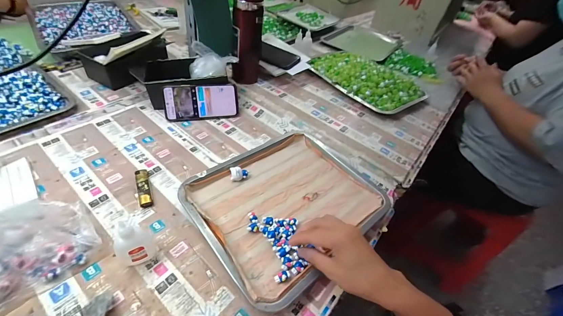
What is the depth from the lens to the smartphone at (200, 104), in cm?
60.1
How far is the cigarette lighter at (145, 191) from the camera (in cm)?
44.9
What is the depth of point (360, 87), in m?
0.746
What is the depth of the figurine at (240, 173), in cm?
48.6
